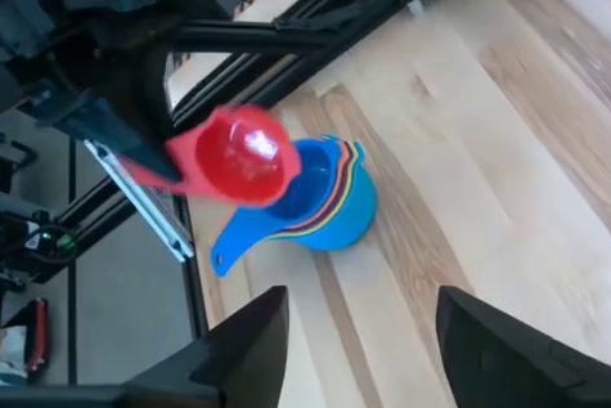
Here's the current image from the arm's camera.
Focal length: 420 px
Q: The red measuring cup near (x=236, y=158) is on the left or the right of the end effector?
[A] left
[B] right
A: A
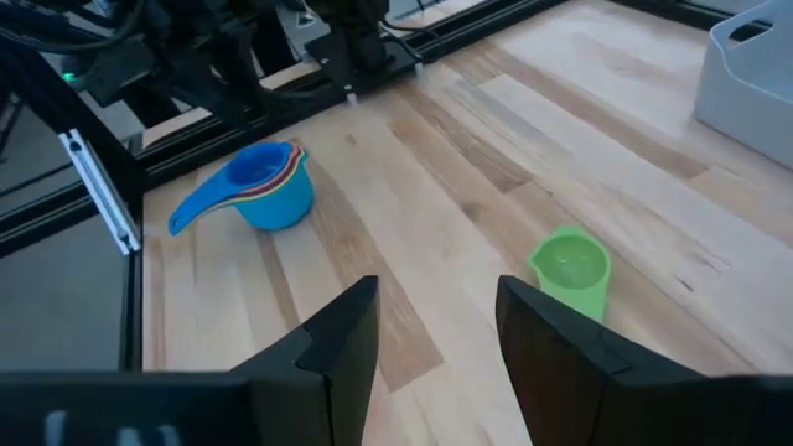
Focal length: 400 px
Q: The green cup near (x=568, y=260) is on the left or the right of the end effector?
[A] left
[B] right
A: B
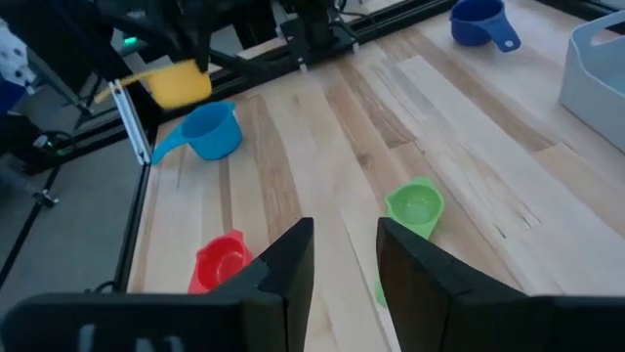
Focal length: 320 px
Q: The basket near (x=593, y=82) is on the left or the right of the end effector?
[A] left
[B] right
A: B
